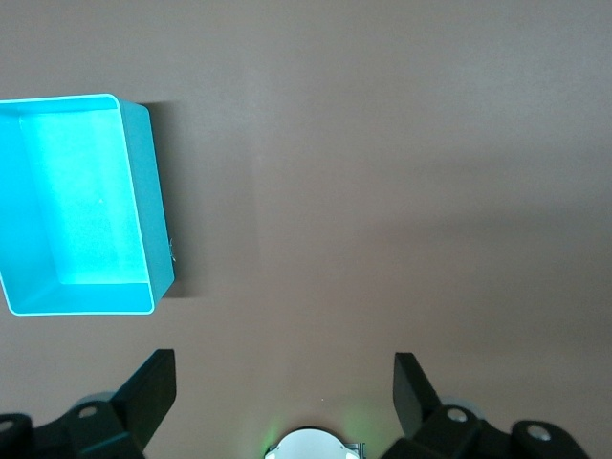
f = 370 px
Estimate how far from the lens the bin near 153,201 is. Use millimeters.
around 593 mm
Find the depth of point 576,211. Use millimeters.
around 589 mm
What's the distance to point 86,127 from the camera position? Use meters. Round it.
around 0.60 m
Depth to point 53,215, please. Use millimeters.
around 649 mm
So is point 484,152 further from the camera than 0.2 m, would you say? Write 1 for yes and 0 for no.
1
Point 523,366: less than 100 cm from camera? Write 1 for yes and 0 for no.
1
